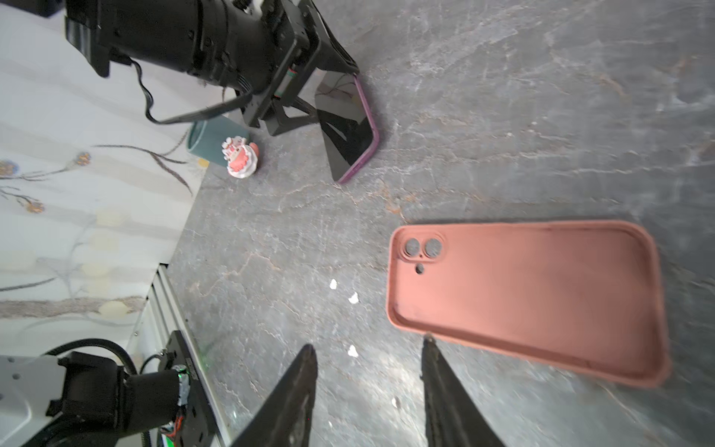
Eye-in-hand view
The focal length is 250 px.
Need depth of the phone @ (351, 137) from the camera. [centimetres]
27.4cm

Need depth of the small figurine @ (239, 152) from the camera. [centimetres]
38.3cm

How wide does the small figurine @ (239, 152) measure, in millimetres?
49mm

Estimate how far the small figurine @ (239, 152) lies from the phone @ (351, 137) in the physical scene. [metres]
0.208m

